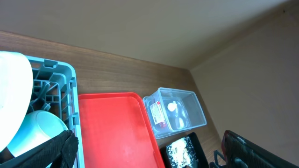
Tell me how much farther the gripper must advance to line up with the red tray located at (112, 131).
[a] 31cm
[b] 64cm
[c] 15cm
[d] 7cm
[a]

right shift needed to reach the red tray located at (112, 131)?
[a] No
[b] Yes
[a]

